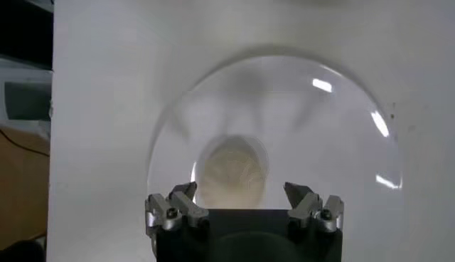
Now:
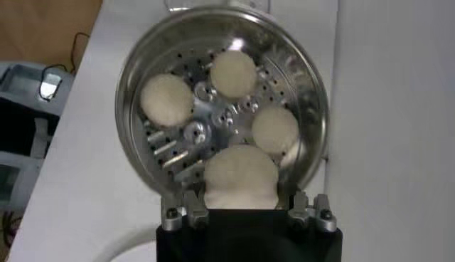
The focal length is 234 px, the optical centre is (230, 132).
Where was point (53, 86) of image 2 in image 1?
out of view
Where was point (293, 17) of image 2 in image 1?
out of view
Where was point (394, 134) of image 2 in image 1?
out of view
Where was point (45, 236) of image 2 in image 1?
[90, 80]
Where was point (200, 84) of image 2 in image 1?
out of view
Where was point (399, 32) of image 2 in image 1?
out of view
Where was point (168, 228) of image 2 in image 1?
on the gripper
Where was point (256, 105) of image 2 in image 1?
out of view
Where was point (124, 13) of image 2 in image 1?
out of view
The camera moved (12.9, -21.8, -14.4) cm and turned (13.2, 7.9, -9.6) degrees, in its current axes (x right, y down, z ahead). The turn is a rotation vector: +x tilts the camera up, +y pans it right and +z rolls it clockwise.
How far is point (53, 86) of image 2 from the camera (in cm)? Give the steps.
Match in image 1: out of view, so can't triangulate
Estimated depth ≈ 97.3 cm
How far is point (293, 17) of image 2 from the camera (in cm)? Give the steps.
Match in image 1: out of view, so can't triangulate
Estimated depth ≈ 63.1 cm
